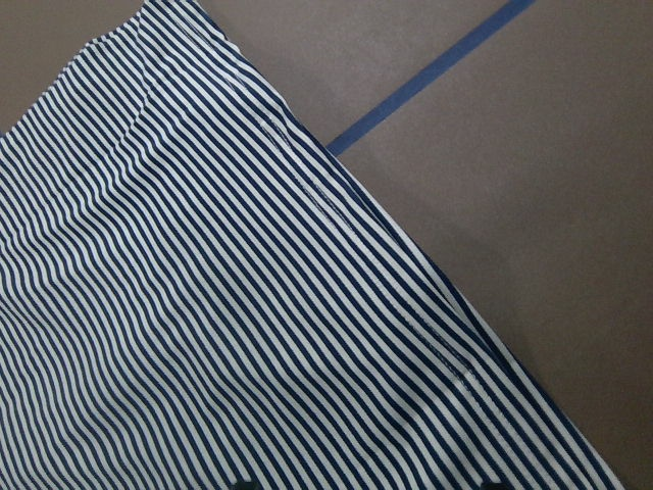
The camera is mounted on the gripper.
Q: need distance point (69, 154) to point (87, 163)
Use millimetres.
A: roughly 17 millimeters
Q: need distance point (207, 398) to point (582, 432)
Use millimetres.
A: roughly 184 millimeters
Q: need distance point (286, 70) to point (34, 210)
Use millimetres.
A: roughly 202 millimeters
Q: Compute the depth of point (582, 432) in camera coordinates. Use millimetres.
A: 205 millimeters from the camera.
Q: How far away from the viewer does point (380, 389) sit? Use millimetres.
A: 227 millimeters, roughly.
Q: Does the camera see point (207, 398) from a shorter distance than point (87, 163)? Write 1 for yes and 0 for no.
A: 1
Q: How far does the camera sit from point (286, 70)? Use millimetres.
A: Roughly 297 millimeters from the viewpoint.
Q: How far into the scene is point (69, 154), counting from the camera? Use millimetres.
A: 332 millimeters or so.
